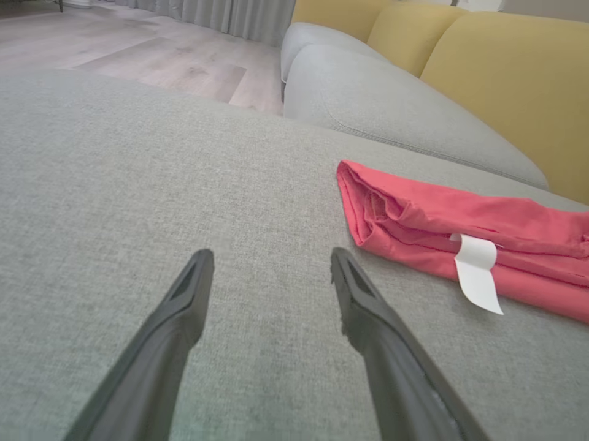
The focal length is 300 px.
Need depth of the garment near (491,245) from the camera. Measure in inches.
8.0 in
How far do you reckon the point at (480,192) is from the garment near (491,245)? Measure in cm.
16.3 cm
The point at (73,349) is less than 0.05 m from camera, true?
no
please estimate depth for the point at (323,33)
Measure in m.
1.948 m
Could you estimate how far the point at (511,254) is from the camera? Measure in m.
0.226 m
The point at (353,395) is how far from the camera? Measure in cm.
13.1 cm
